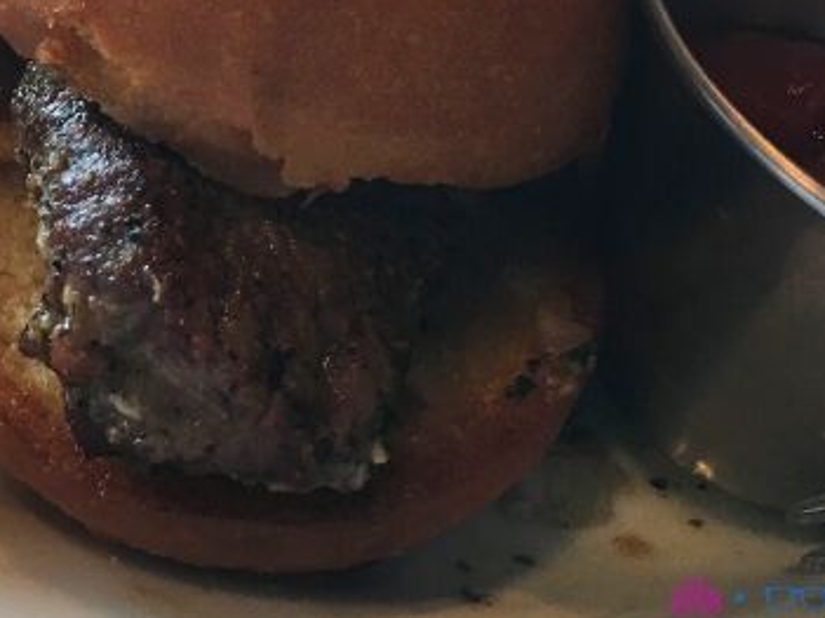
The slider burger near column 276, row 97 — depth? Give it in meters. 0.218 m
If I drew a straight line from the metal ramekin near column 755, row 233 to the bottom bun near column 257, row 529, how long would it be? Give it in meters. 0.058 m
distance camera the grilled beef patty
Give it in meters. 0.215 m
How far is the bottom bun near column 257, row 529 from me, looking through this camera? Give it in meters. 0.222 m
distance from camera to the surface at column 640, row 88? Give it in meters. 0.241 m
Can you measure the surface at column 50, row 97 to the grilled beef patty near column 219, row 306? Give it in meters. 0.031 m
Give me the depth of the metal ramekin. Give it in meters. 0.227 m
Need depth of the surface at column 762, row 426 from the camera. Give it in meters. 0.239 m
